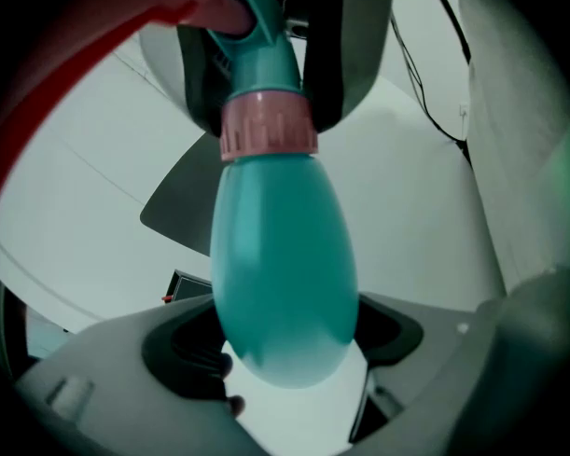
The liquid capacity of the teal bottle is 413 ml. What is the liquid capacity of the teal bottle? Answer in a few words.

413 ml

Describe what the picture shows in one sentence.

A wrist or gripper camera looks at a teal spray bottle with a pink collar, held near grey and black gripper parts, with white surfaces and some dark cables behind it.

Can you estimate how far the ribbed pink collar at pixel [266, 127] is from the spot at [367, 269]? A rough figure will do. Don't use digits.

Twenty centimetres

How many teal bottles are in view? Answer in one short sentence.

There is one teal bottle.

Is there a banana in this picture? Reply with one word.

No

